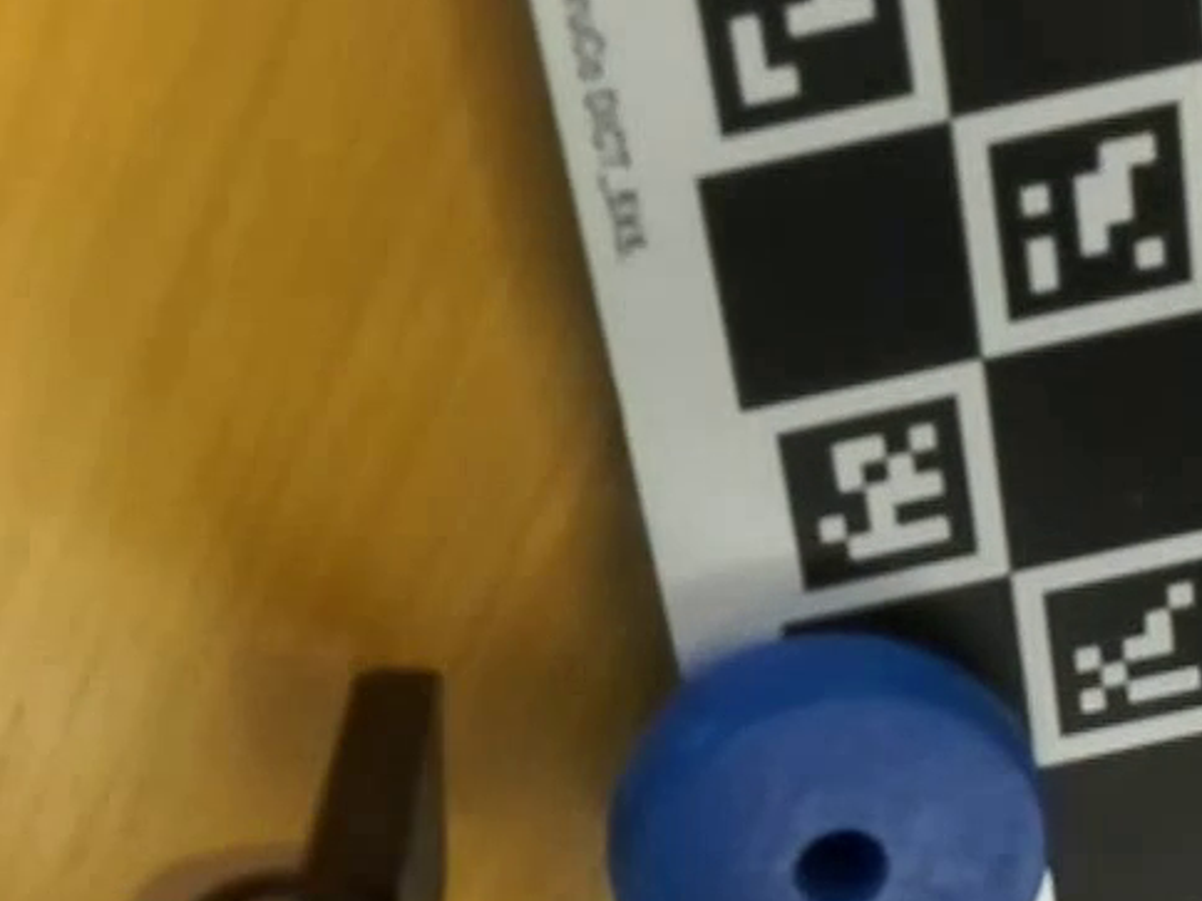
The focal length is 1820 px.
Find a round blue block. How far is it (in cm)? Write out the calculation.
Location: (823, 815)
Opposite edges: (609, 836), (1041, 836)
Size in the image = 1041 - 609 = 432 px
Real size ≈ 3.7 cm
Distance = focal length × real size / size in the image = 1820 × 3.7 / 432 = 15.6 cm
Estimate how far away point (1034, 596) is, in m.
0.16
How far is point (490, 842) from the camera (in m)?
0.17
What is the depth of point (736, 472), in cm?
15.1
